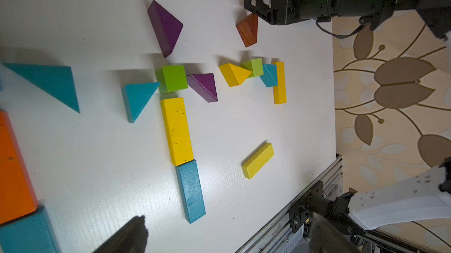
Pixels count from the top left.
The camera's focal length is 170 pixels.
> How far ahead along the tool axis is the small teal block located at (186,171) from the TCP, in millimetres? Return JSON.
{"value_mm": 140}
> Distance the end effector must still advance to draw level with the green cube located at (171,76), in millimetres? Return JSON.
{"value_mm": 163}
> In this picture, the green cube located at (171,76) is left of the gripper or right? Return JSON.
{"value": "left"}
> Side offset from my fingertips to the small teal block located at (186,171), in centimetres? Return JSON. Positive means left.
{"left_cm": 6}
